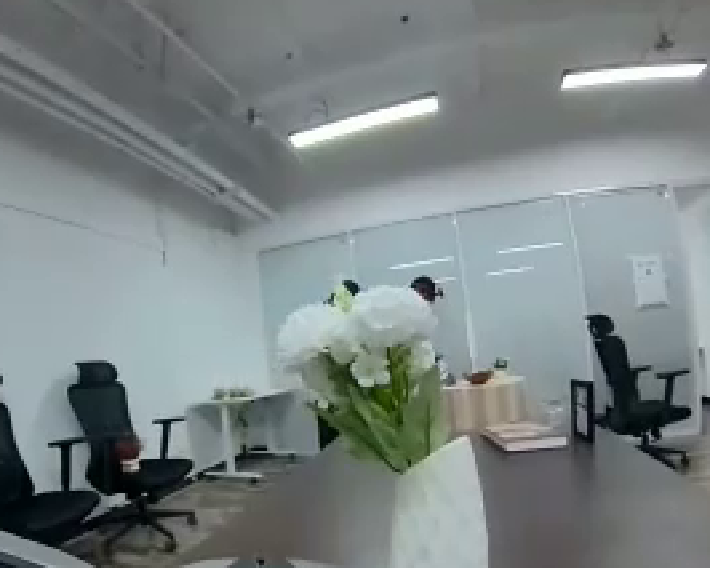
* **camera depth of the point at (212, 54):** 317.1 centimeters.
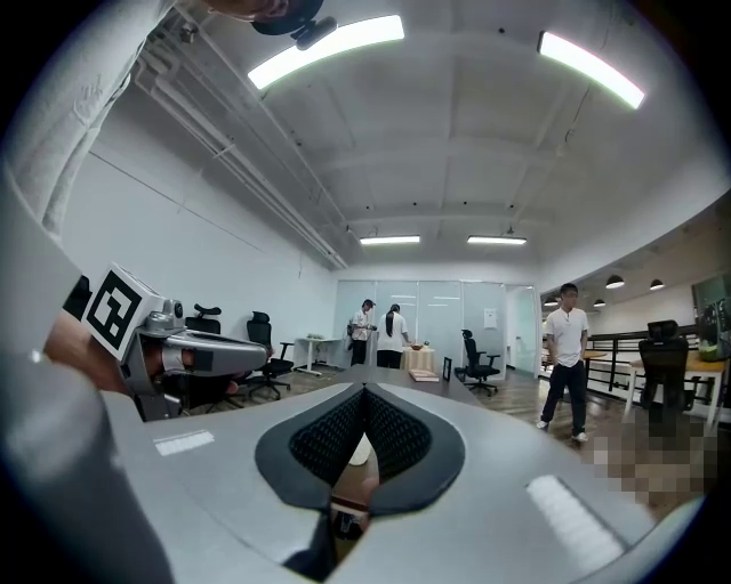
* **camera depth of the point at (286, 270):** 307.0 centimeters.
